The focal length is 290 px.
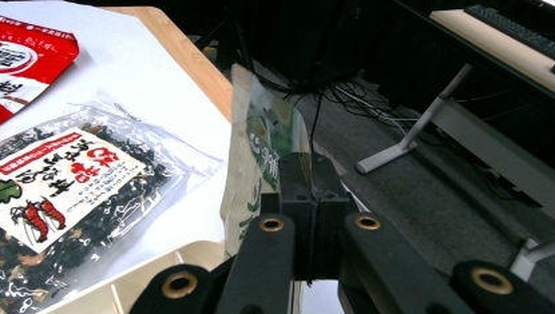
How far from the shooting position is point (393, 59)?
192.5cm

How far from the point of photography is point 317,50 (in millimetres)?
1552

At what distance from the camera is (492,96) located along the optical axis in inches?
57.63

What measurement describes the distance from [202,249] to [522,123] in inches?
67.78

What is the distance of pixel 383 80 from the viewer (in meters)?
2.034

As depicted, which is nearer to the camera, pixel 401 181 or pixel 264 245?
pixel 264 245

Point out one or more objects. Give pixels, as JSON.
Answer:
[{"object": "green pouch", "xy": [265, 150]}]

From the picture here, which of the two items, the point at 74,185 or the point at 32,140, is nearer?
the point at 74,185

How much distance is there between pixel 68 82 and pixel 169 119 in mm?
146

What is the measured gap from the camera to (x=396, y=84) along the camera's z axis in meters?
1.958

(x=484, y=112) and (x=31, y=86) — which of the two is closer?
(x=31, y=86)

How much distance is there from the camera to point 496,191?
164.7 centimetres

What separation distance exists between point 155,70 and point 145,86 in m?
0.047

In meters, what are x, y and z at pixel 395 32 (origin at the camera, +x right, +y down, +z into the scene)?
(0.753, -0.796, 1.847)

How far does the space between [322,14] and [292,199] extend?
5.015ft

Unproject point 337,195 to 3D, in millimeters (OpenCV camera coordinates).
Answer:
(17, 11, 82)

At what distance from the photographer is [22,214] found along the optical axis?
0.246 meters

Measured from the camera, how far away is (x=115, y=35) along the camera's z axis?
50.3cm
